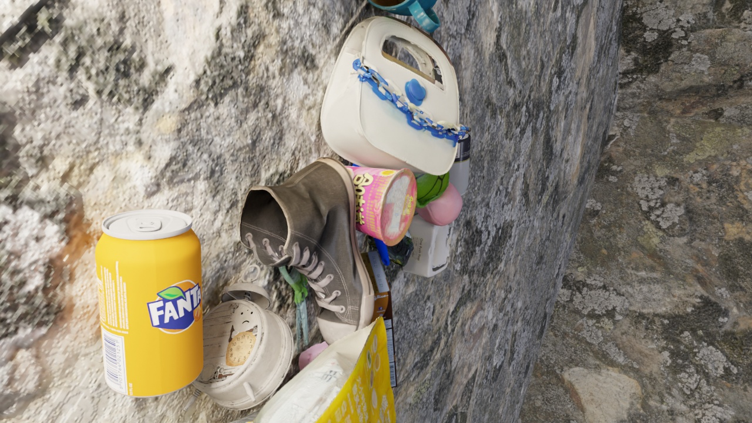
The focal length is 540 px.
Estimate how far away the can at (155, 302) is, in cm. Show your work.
Opposite edges: (142, 210), (156, 396)
Physical size across the line of sight ~ 15.5 cm
Apparent size = sqrt((156 - 142)**2 + (396 - 210)**2) = 187 px
Distance = focal length * physical size / apparent size = 540 * 15.5 / 187 = 44.8 cm
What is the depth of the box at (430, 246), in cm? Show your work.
Opposite edges: (419, 215), (409, 273)
Physical size across the line of sight ~ 10.6 cm
Apparent size = sqrt((419 - 409)**2 + (273 - 215)**2) = 59 px
Distance = focal length * physical size / apparent size = 540 * 10.6 / 59 = 97.0 cm
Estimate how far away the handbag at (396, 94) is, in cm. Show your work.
Opposite edges: (392, 17), (392, 168)
Physical size across the line of sight ~ 19.4 cm
Apparent size = 168 - 17 = 151 px
Distance = focal length * physical size / apparent size = 540 * 19.4 / 151 = 69.4 cm
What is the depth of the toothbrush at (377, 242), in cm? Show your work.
Opposite edges: (351, 163), (382, 264)
Physical size across the line of sight ~ 15.4 cm
Apparent size = sqrt((382 - 351)**2 + (264 - 163)**2) = 106 px
Distance = focal length * physical size / apparent size = 540 * 15.4 / 106 = 78.5 cm
